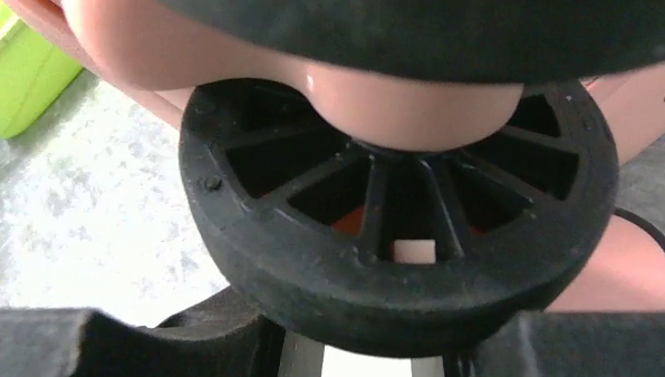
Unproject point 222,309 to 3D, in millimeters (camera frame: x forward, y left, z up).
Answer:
(81, 17, -19)

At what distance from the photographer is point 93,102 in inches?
19.49

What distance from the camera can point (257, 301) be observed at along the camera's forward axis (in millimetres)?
64

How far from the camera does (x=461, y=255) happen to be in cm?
6.0

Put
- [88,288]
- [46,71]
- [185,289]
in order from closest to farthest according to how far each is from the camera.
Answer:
[185,289] → [88,288] → [46,71]

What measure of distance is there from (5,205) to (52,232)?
0.355 ft

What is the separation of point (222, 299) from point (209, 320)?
0.016m

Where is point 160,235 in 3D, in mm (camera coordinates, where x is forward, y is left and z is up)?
(358, 120, -33)

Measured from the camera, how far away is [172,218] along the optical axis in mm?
359

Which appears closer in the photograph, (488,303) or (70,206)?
(488,303)

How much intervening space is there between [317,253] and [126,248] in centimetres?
34.7

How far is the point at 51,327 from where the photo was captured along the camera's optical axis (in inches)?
1.39

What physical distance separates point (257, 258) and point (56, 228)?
1.441 ft

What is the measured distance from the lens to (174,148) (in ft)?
1.282

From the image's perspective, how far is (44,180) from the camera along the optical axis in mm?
485

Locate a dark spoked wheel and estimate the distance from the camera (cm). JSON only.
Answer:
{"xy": [396, 271], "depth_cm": 5.8}

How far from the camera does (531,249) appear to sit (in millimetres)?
60

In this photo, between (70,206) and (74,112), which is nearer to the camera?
(70,206)
